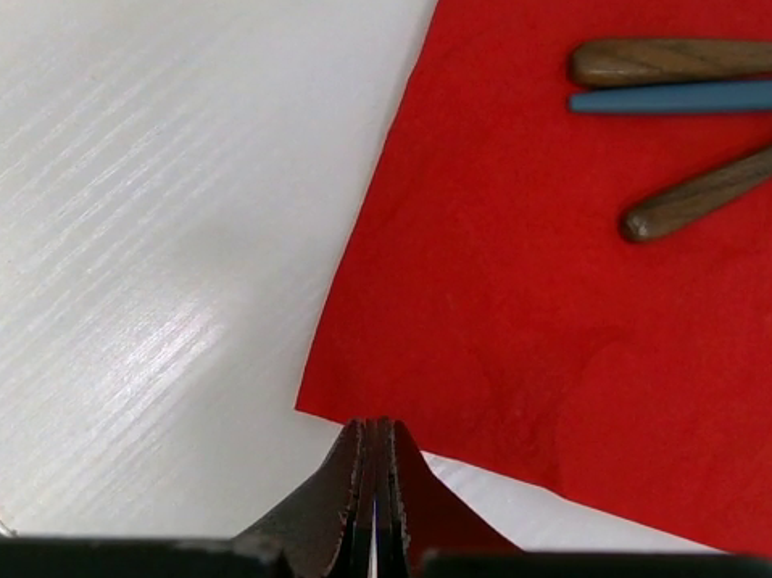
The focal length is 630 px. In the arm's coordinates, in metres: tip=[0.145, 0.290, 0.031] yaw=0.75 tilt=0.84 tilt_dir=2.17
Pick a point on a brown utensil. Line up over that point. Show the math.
Brown utensil: at (687, 202)
Going straight down, the gripper lands at: (364, 426)
Gap right in the picture ≈ 0.088 m
Gap up in the picture ≈ 0.062 m
Picture right, in the arm's axes = (cos(yaw), sin(yaw)) = (cos(0.75), sin(0.75)) = (0.732, 0.682)
Picture up, in the arm's axes = (-sin(yaw), cos(yaw)) = (-0.682, 0.732)
Move = gap right · picture right + gap up · picture up = 0.088 · (0.732, 0.682) + 0.062 · (-0.682, 0.732) = (0.022, 0.105) m
New position = tip + move = (0.145, 0.290) + (0.022, 0.105) = (0.167, 0.395) m
Distance to move = √(0.022² + 0.105²) = 0.107 m
Lined up before moving (within 0.02 m)? 0.107 ≥ 0.02, so no
